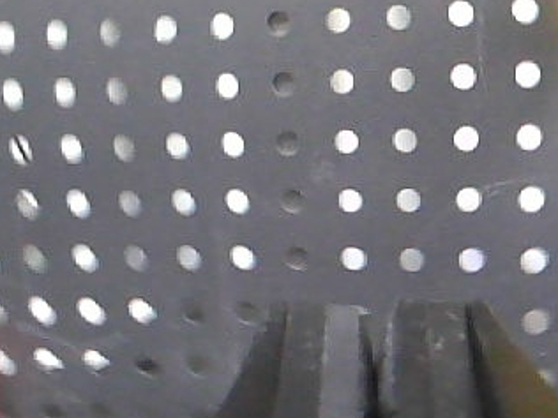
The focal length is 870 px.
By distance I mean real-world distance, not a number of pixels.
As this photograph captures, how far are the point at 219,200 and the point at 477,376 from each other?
0.158 m

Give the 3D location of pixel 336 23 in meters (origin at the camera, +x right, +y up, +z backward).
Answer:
(0.014, 0.047, -0.218)

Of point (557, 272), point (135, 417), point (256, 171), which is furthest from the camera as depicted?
point (135, 417)

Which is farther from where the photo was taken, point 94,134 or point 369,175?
point 94,134

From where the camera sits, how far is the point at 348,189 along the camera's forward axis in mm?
230

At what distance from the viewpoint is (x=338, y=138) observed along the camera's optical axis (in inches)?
8.92

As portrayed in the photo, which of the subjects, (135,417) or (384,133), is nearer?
(384,133)

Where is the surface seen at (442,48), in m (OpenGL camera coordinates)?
(0.040, 0.039, -0.211)

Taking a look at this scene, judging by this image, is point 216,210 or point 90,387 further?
point 90,387

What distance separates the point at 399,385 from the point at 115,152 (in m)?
0.175

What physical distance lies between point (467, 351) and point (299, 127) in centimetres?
13.9

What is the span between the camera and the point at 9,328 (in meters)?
0.280

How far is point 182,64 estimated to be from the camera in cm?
23.6

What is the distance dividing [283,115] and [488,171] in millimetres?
56

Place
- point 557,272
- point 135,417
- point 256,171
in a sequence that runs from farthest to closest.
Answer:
1. point 135,417
2. point 256,171
3. point 557,272

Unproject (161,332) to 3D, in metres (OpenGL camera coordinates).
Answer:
(-0.033, -0.035, -0.263)

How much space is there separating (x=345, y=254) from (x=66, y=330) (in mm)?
92

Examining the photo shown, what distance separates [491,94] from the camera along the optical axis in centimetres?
20.9

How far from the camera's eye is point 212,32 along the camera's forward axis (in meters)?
0.229

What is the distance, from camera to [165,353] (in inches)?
10.40

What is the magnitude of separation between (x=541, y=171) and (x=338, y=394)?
0.137 m

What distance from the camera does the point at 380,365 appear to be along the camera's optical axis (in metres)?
0.104

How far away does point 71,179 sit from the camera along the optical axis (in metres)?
0.261
